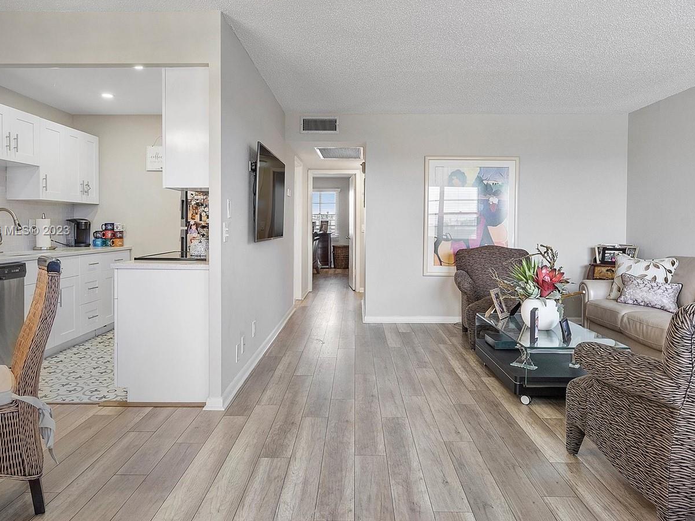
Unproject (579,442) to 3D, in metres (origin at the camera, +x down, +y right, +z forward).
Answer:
(0.93, 1.20, 2.46)

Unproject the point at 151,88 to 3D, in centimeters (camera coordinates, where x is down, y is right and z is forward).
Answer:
(-169, -193, 444)

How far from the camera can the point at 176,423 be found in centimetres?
287

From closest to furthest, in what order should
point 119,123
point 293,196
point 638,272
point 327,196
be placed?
point 638,272 < point 119,123 < point 293,196 < point 327,196

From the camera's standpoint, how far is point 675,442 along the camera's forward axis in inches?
66.5

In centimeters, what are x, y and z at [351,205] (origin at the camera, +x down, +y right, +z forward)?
(-114, 9, 933)

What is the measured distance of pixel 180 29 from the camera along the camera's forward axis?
294 cm

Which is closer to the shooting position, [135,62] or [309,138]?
[135,62]

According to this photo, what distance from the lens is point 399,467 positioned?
7.73ft

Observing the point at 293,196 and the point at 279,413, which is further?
the point at 293,196

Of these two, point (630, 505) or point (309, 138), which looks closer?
point (630, 505)

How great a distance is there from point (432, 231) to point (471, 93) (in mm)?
1722

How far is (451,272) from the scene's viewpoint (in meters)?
5.75

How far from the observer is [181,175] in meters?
3.20

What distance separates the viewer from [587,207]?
5.69 m

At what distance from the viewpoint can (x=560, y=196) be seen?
5.67m

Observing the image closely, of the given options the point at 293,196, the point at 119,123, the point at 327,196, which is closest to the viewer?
the point at 119,123

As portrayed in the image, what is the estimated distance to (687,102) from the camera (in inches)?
180

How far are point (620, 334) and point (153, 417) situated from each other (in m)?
3.96

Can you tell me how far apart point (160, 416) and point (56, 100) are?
3.79 m

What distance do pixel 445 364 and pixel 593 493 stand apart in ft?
6.43

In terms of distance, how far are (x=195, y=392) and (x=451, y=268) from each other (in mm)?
3554

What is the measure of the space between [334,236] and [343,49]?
8817 millimetres
